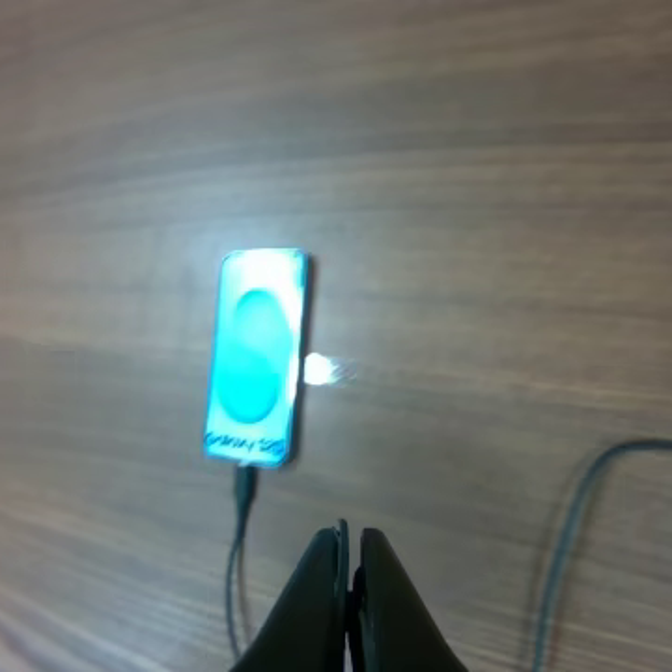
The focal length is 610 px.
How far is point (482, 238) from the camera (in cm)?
37.3
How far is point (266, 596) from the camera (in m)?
0.399
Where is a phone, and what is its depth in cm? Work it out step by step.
Position in the image: (264, 273)
Edge pixels: (247, 463), (269, 248)
Apparent size = √((269 − 247)² + (463 − 248)²) = 216 px
True size ≈ 14.9 cm
Distance from the camera = focal length × true size ÷ apparent size = 610 × 14.9 ÷ 216 = 42.1 cm
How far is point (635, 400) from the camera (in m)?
0.325
